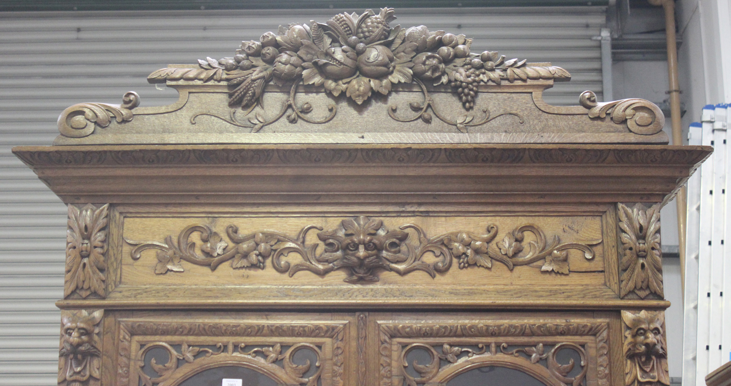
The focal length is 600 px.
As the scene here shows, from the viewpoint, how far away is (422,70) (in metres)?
1.99

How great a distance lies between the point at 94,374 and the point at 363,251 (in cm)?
93

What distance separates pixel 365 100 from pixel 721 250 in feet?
7.66

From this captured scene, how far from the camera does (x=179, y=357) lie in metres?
1.92

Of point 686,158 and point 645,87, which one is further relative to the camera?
point 645,87

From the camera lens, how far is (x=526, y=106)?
201cm

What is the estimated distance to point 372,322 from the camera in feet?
6.30

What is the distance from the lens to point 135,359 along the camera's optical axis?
6.32ft

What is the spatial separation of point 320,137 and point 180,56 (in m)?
2.40

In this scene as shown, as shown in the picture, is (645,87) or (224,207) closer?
(224,207)

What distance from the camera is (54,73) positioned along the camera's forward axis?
3.99m

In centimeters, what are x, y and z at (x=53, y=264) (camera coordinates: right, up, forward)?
(-196, -45, 377)

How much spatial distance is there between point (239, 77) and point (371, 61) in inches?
17.6

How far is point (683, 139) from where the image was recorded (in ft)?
12.9

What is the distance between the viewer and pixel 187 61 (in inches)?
157

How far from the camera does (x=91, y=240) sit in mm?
1961

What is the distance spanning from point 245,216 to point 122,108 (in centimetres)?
55

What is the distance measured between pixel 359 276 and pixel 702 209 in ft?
7.56

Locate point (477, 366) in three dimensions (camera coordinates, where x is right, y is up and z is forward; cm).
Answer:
(35, -55, 190)

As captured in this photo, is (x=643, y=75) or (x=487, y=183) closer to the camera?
(x=487, y=183)

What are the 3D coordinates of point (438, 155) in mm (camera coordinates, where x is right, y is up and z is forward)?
(232, 119, 1891)
